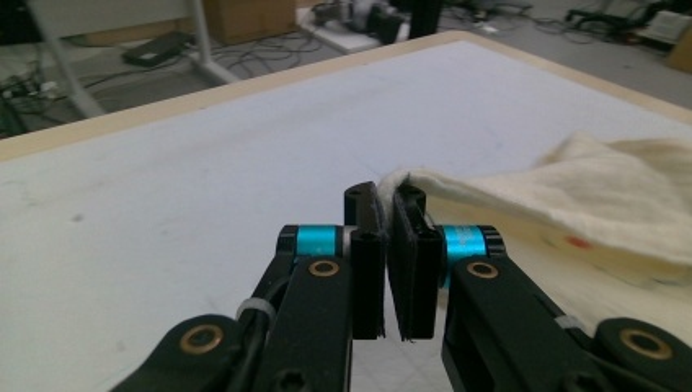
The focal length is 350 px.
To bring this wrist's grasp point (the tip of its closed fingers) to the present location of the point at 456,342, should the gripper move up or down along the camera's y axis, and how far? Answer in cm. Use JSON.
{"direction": "down", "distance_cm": 2.4}

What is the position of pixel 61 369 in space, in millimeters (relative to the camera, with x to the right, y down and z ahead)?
(-125, 77, 154)

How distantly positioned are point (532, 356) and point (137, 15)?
1888mm

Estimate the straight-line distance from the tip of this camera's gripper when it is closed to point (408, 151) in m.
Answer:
0.19

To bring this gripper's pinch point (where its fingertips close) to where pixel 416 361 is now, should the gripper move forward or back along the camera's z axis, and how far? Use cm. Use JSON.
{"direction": "forward", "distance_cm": 5.4}

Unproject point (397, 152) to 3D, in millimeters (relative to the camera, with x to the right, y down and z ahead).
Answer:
(44, -35, 294)

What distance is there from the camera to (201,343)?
0.05m

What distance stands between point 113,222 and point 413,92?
0.987 ft

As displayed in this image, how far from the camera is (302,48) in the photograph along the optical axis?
2177mm

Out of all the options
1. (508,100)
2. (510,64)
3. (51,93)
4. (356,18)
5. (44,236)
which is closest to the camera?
(44,236)

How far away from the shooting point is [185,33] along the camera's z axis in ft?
6.71

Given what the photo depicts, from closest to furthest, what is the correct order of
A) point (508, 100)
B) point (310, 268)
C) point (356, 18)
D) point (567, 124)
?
point (310, 268) → point (567, 124) → point (508, 100) → point (356, 18)

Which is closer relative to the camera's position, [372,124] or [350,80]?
[372,124]

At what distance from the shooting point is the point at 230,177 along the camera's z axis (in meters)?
0.26

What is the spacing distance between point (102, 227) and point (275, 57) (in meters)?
2.01

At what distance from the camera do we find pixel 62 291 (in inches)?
7.19

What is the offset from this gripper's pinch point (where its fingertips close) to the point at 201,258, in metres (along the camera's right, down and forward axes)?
(-0.093, 0.030, 0.091)

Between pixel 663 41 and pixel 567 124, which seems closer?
pixel 567 124

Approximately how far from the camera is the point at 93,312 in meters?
0.17

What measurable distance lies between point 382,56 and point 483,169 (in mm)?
256

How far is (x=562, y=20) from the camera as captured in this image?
9.923ft

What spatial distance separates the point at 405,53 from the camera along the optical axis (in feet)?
1.56

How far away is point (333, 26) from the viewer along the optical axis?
2.38 meters

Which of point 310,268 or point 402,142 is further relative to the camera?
point 402,142

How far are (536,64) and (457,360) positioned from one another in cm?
53.4

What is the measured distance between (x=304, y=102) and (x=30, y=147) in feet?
0.74

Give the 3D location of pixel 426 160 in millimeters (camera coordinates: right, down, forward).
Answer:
(67, -28, 288)
